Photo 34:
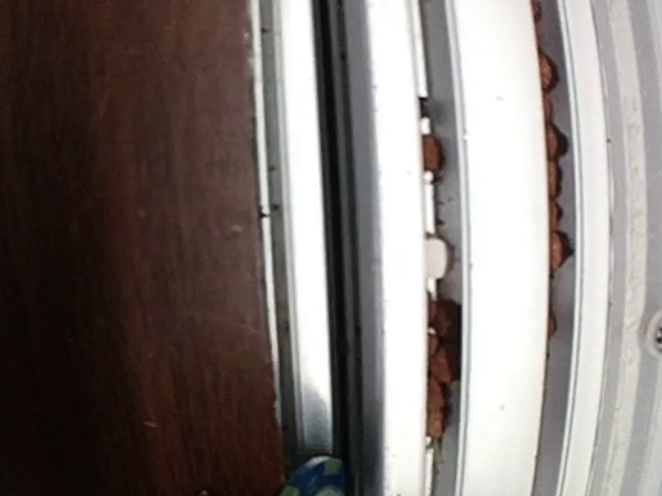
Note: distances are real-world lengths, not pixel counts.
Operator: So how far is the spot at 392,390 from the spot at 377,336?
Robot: 1 centimeter
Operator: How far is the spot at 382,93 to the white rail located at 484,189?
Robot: 3 centimeters
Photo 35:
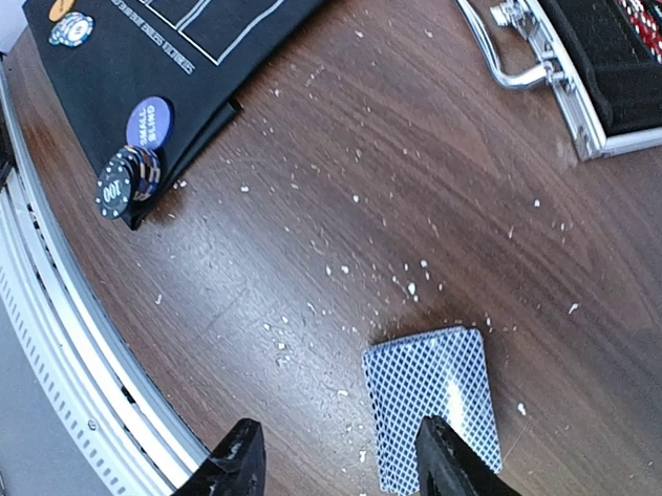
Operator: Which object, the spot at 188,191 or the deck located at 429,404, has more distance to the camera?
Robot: the spot at 188,191
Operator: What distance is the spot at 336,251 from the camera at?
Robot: 21 centimeters
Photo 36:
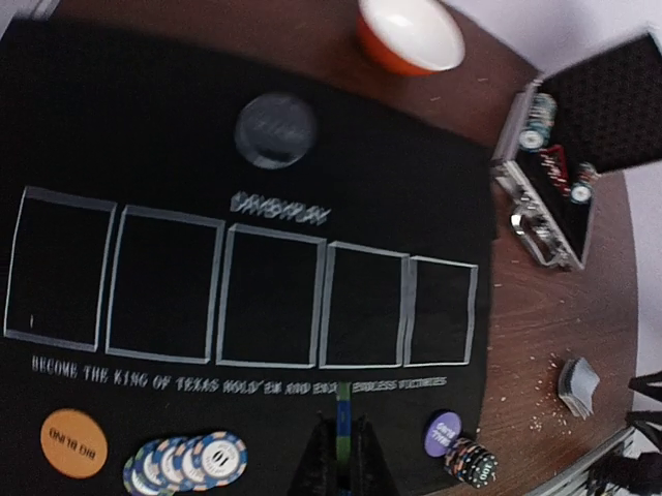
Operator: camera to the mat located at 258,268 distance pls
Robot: 24 centimeters
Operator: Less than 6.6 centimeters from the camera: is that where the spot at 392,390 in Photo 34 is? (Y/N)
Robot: N
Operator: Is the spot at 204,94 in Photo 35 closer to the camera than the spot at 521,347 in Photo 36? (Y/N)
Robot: Y
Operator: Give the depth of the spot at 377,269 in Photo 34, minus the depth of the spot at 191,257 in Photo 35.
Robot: -13 centimeters
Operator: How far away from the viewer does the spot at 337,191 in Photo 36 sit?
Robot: 27 centimeters
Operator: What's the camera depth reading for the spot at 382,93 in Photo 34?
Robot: 9 centimeters
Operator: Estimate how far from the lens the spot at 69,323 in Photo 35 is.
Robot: 26 centimeters
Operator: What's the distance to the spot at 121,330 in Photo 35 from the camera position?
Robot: 24 centimeters
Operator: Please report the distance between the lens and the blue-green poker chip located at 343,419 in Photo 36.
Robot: 9 centimeters
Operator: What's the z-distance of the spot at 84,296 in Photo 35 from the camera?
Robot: 25 centimeters
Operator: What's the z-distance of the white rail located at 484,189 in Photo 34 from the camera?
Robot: 10 centimeters
